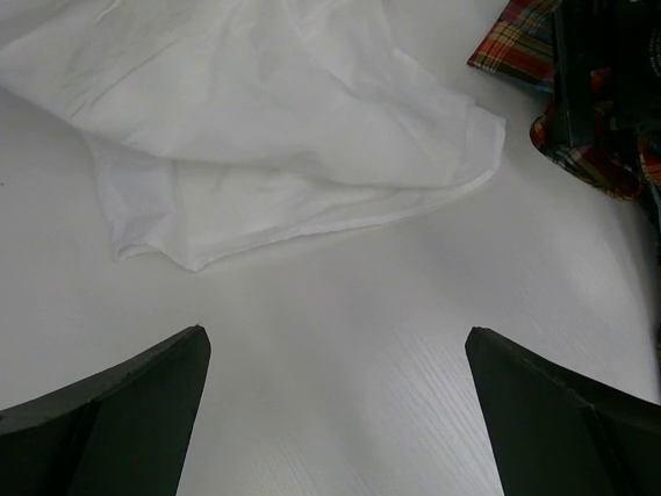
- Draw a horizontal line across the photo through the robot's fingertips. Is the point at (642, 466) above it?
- No.
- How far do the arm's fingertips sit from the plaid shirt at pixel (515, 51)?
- About 38.4 centimeters straight-line.
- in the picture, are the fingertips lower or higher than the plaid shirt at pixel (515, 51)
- In the picture, the fingertips appear lower than the plaid shirt at pixel (515, 51).
